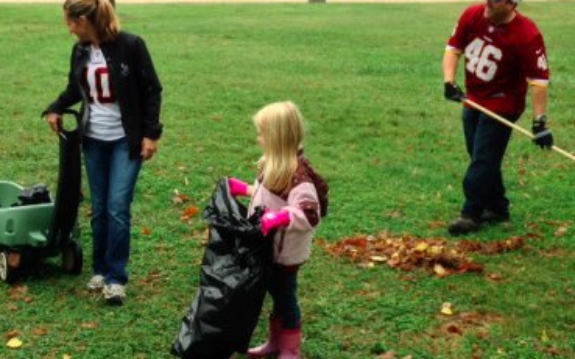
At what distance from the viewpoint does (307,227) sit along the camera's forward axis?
4.35 m

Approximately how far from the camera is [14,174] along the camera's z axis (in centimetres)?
828

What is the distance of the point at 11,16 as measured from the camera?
89.8 feet

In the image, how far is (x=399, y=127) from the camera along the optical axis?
11.1m

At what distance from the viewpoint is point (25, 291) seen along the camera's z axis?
563cm

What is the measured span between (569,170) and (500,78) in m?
2.71

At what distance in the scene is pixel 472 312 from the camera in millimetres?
5582

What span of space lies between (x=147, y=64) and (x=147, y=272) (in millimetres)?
1571

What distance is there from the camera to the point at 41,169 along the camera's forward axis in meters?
8.52

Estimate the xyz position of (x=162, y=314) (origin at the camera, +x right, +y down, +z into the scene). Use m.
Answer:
(-0.76, 0.82, 5.38)

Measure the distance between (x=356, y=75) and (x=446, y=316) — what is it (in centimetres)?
1019

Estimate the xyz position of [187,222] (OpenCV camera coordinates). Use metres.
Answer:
(-0.82, 0.35, 7.21)

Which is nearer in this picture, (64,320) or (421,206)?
(64,320)

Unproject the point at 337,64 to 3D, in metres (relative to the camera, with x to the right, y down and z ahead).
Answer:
(0.93, -2.17, 16.80)

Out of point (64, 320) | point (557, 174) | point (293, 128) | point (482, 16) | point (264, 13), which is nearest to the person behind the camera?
point (293, 128)

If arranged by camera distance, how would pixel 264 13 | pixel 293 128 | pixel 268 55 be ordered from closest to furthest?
pixel 293 128, pixel 268 55, pixel 264 13

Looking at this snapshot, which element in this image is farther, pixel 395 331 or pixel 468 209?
pixel 468 209

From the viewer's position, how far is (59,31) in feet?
73.6

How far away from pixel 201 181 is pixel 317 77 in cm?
713

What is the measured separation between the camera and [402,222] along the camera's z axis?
7.37 meters

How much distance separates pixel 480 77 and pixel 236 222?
10.7 feet

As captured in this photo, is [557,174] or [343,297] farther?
[557,174]

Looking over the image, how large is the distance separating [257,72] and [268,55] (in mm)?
2679
